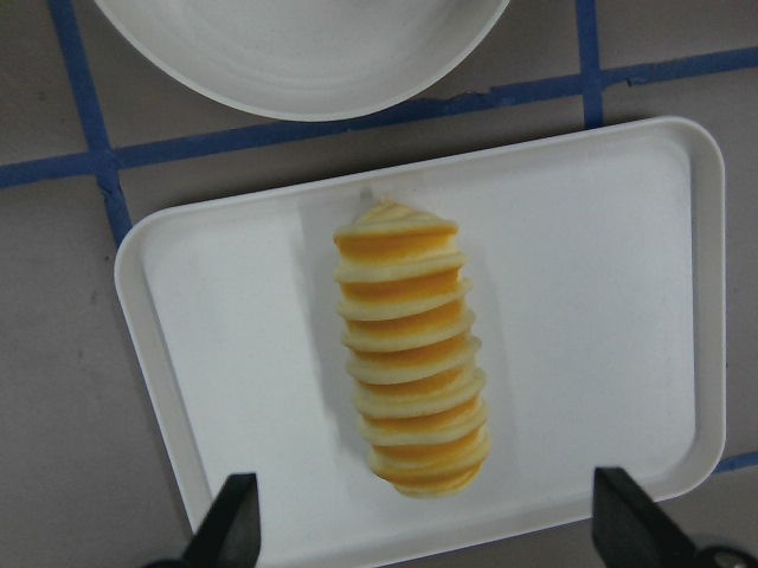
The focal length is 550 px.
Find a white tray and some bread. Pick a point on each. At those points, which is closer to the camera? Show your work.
White tray: pixel (591, 296), depth: about 29.9 cm
Bread: pixel (409, 366), depth: about 25.4 cm
Comparison: 25.4 < 29.9
Closer: bread
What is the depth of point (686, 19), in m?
0.269
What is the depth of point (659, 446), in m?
0.329
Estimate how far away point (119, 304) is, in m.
0.277
